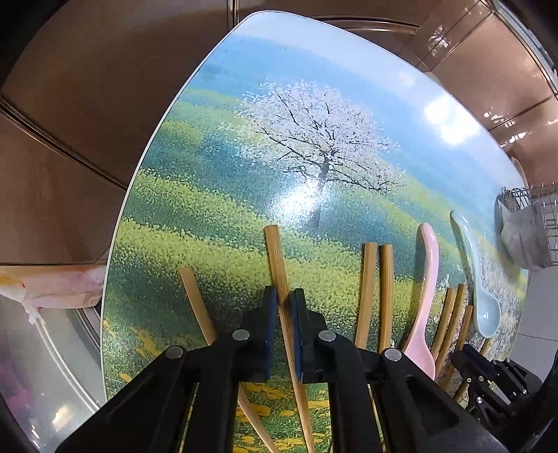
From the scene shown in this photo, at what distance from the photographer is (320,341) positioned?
0.075 meters

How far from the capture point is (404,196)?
5.88 inches

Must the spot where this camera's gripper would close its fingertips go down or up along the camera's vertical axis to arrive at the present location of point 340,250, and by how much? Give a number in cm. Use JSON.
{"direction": "up", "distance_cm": 2.7}

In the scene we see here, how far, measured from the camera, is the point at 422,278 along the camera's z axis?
14.7 cm

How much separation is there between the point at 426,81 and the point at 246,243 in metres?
0.296

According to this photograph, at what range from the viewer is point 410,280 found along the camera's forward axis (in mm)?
145

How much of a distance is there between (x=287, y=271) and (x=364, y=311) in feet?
0.199

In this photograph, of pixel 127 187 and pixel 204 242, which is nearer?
pixel 204 242

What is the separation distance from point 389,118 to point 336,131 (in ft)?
0.208

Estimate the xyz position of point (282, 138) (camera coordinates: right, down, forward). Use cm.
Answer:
(-0.1, -6.8, 13.7)

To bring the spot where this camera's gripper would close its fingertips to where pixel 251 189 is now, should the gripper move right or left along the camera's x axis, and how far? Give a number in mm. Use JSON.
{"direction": "left", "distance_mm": 20}

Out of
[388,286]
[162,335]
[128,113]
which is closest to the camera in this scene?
[162,335]

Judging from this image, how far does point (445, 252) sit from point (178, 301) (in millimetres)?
217

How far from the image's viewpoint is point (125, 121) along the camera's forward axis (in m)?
0.195

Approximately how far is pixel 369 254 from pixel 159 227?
0.455ft

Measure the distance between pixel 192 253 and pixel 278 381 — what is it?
10.3cm

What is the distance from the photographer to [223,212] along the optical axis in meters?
0.127

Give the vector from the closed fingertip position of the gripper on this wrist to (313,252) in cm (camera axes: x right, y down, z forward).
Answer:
(1.9, -2.5, 0.4)

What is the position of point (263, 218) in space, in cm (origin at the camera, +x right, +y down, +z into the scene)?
(-1.2, -1.2, 13.1)

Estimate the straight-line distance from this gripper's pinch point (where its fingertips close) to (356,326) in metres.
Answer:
0.058

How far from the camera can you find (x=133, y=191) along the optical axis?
118 mm

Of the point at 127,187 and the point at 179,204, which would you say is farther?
the point at 127,187

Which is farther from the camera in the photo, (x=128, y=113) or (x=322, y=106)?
(x=128, y=113)

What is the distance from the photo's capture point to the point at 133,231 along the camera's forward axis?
116 mm

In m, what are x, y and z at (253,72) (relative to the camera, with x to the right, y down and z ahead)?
(-0.024, -0.136, 0.138)

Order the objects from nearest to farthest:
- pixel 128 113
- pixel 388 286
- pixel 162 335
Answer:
pixel 162 335 < pixel 388 286 < pixel 128 113

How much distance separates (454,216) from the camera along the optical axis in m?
0.157
